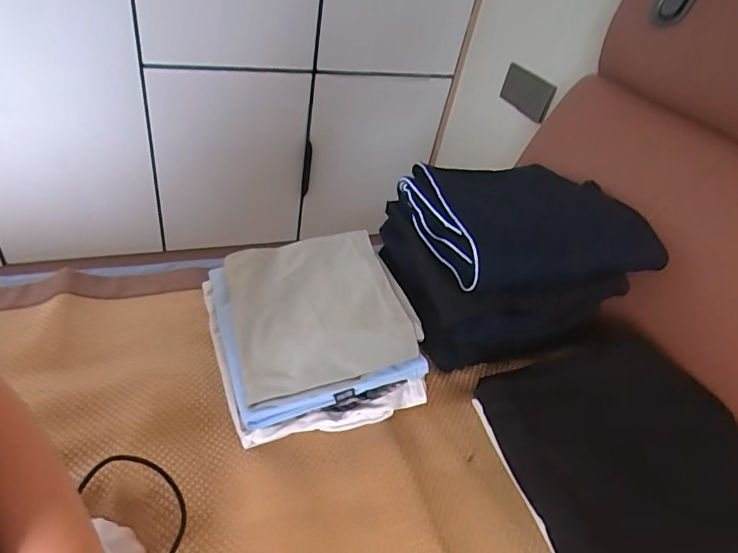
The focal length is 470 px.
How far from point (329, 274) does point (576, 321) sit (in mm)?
337

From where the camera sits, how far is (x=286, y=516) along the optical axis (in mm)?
480

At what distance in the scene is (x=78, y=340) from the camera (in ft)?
1.885

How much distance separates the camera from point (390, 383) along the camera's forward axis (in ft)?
1.871

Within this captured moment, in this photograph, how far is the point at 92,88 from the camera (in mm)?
1122

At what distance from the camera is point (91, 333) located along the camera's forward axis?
586mm

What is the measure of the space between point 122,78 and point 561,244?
1056 mm

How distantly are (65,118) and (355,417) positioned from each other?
112.9 centimetres

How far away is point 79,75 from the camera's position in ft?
3.635

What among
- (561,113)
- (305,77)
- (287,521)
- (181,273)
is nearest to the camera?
(287,521)

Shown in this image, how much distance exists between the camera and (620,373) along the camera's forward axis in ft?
1.777

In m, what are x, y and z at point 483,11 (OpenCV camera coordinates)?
(0.242, -0.563, 1.031)

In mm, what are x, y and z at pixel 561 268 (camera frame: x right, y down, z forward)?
(229, -9, 586)

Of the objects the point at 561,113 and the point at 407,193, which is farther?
the point at 561,113

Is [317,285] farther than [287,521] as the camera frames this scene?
Yes

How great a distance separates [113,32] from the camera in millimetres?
1039

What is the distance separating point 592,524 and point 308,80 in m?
1.057

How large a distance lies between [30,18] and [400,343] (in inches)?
46.20

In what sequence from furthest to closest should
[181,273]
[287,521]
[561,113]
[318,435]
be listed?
[561,113], [181,273], [318,435], [287,521]

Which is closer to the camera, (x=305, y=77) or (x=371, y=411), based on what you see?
(x=371, y=411)

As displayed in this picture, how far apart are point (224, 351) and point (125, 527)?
0.693ft

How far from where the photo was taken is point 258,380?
529 mm

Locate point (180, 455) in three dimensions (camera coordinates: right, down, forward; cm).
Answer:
(-20.6, 19.5, 50.4)
